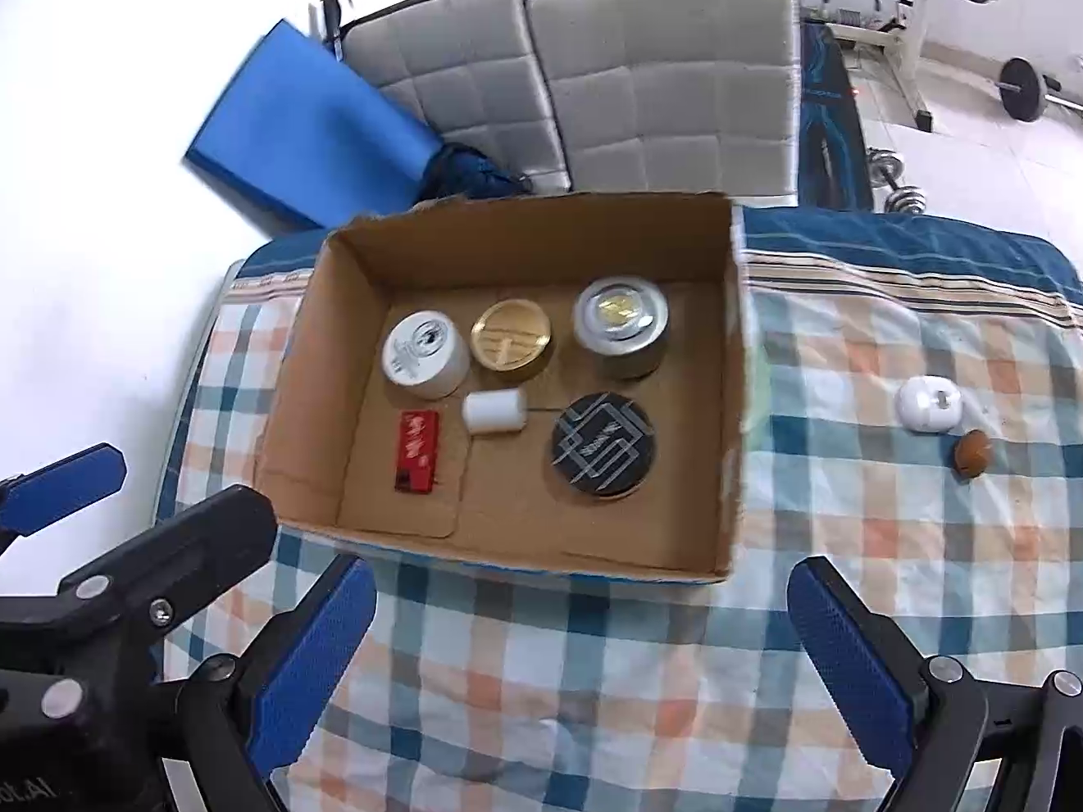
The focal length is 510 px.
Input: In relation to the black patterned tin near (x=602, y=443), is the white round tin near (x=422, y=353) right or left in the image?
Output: left
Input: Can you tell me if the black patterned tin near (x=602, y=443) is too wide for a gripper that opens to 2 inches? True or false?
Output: True
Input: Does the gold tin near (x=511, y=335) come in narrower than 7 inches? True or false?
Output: True
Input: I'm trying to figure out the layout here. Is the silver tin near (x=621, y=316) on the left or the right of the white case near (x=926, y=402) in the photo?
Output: left
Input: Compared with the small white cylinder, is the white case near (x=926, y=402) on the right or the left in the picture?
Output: right
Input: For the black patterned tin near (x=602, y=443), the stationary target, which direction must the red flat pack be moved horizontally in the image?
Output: right
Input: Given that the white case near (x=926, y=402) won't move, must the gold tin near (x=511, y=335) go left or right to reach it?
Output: right
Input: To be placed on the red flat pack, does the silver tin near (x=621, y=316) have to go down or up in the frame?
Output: down
